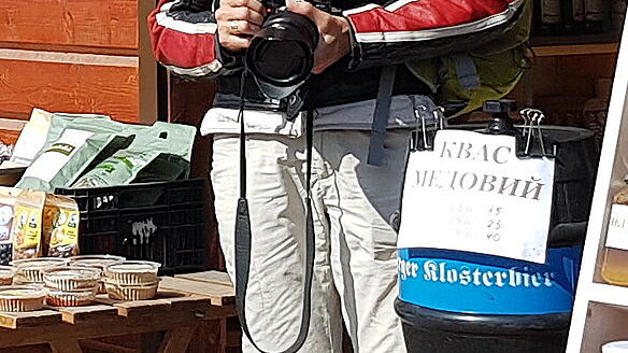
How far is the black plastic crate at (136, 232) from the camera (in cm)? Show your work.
Edges: (64, 194), (206, 194)
Real span ≈ 27.8 cm
Span in the image = 206 − 64 = 142 px
Focal length ≈ 2020 px
Distance = focal length × real span ÷ span in the image = 2020 × 27.8 ÷ 142 = 395.5 cm
